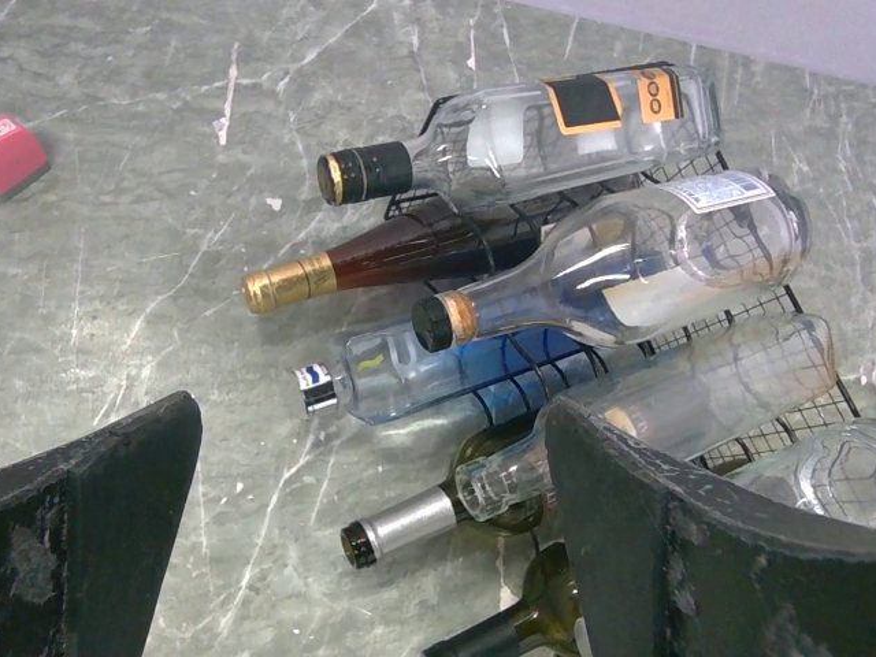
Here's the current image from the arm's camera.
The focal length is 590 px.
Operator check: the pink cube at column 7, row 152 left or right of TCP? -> left
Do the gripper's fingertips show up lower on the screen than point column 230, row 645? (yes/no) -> no
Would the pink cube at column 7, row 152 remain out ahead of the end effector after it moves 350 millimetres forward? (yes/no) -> no
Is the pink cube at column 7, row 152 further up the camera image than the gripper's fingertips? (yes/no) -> yes
